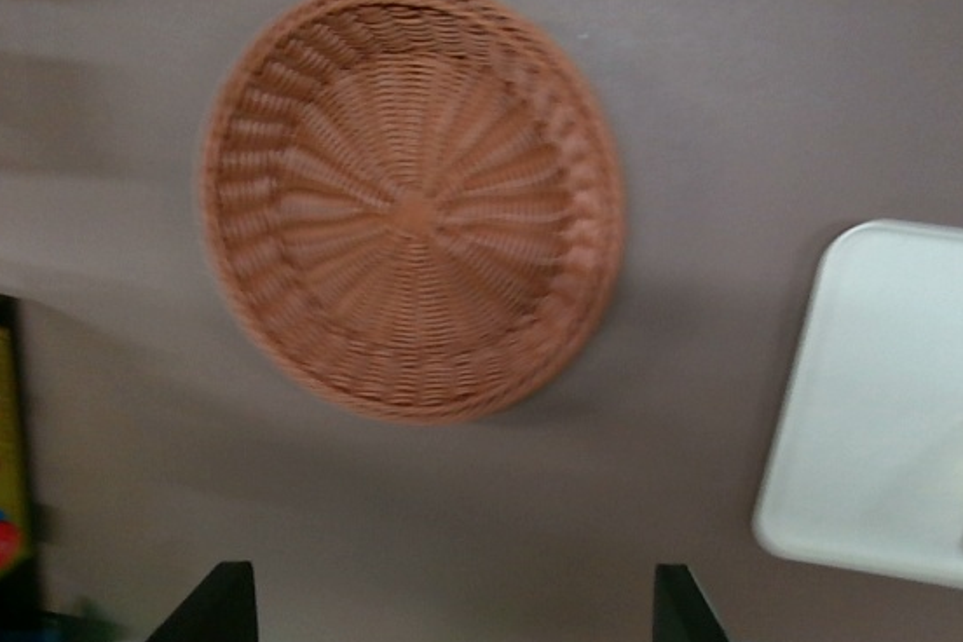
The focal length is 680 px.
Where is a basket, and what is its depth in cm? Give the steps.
Pixel: (414, 185)
Endpoints: (203, 202), (621, 202)
Apparent size = 621 - 203 = 418 px
True size ≈ 28.9 cm
Distance from the camera = focal length × true size / apparent size = 680 × 28.9 / 418 = 47.0 cm
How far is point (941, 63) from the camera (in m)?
0.426
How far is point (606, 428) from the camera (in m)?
0.535
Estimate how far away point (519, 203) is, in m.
0.479
